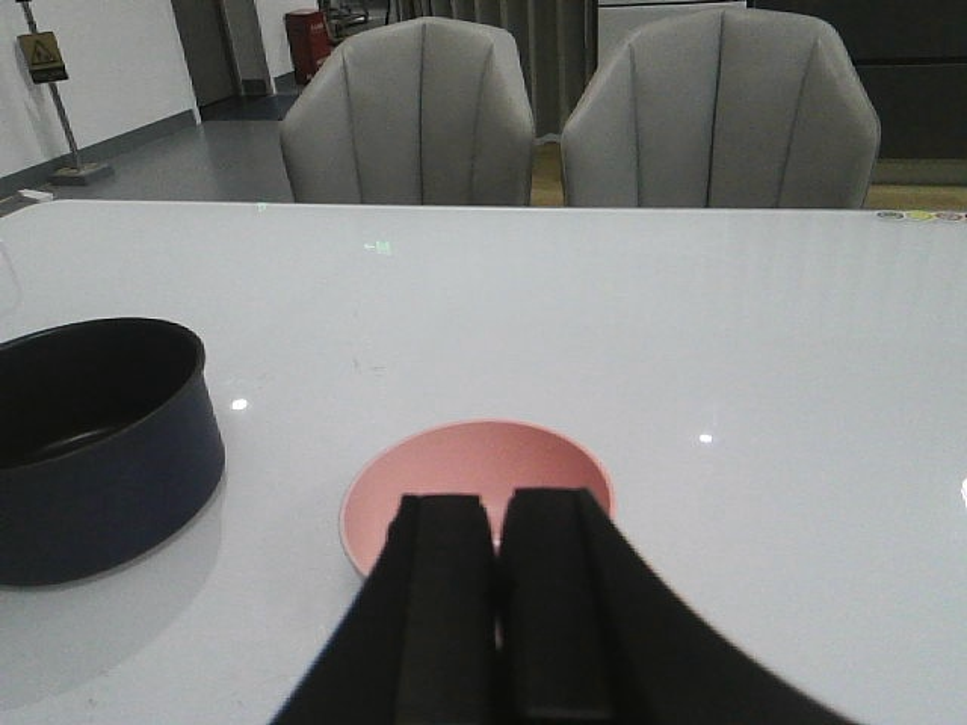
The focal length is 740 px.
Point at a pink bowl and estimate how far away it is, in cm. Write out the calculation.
Location: (488, 459)
Endpoints: (339, 514), (593, 457)
Span in the image = √((593 − 339)² + (514 − 457)²) = 260 px
Physical span ≈ 13.7 cm
Distance from the camera = focal length × physical span ÷ span in the image = 740 × 13.7 ÷ 260 = 39.0 cm
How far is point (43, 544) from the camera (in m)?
0.402
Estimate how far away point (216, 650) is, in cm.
37.4
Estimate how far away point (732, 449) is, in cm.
48.2
